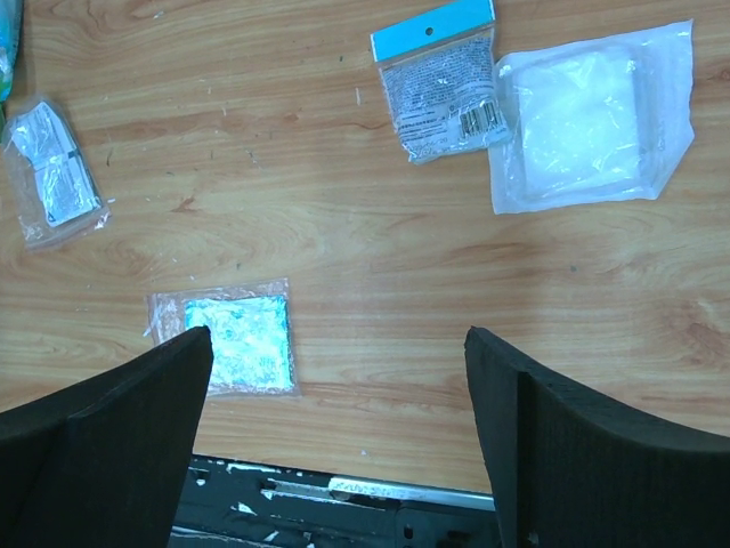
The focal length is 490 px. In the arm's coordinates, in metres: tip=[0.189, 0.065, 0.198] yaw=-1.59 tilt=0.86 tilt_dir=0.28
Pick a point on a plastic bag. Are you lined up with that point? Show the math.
Plastic bag: pixel (594, 94)
Going straight down, the gripper lands at: (439, 285)
Offset right in the image: about 0.088 m
Offset up in the image: about 0.111 m
Image right, in the arm's axes = (cos(yaw), sin(yaw)) = (cos(-1.59), sin(-1.59)) = (-0.019, -1.000)
Image up, in the arm's axes = (-sin(yaw), cos(yaw)) = (1.000, -0.019)
Move = offset right * image right + offset up * image up = 0.088 * (-0.019, -1.000) + 0.111 * (1.000, -0.019) = (0.109, -0.090) m
New position = tip + move = (0.189, 0.065) + (0.109, -0.090) = (0.298, -0.025) m
Distance to move = sqrt(0.109^2 + (-0.090)^2) = 0.141 m
Lined up (within 0.02 m)? 0.141 >= 0.02, so no
